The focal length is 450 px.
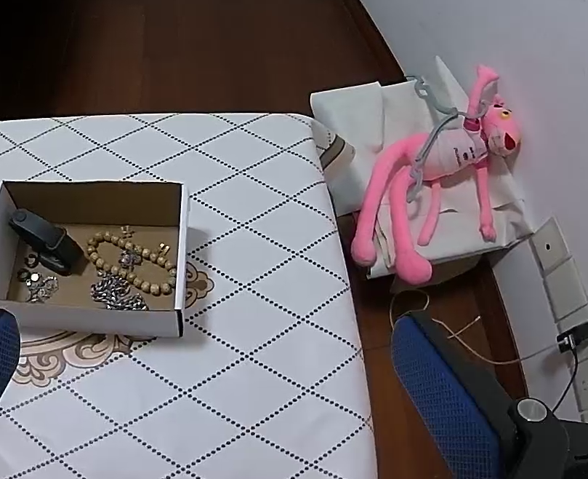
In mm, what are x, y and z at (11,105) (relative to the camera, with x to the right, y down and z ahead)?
(-772, -359, 1015)

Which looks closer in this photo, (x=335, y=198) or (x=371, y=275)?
(x=371, y=275)

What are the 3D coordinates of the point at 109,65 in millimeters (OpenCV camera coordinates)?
(-527, -504, 1149)

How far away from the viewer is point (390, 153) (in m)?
0.847

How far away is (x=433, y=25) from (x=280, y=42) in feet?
1.727

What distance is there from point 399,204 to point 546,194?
28.8cm

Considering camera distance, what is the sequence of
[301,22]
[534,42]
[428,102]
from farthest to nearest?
[301,22], [428,102], [534,42]

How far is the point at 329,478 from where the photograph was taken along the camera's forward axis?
34.6cm

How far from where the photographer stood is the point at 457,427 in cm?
8.4

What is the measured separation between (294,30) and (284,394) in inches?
50.81

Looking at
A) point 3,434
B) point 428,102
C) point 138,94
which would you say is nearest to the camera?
point 3,434

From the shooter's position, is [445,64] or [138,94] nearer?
[445,64]

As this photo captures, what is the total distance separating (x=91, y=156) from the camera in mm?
459

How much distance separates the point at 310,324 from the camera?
0.413m

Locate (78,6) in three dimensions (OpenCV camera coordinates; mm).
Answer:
(-727, -805, 1272)

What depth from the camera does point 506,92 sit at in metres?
0.793

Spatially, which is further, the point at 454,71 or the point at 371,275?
the point at 454,71

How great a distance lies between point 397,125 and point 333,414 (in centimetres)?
68.3

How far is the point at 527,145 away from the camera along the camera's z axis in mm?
761

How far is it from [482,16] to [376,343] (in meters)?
0.708

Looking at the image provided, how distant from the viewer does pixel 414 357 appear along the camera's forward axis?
0.105m

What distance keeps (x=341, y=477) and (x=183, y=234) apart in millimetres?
250

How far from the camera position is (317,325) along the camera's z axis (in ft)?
1.357
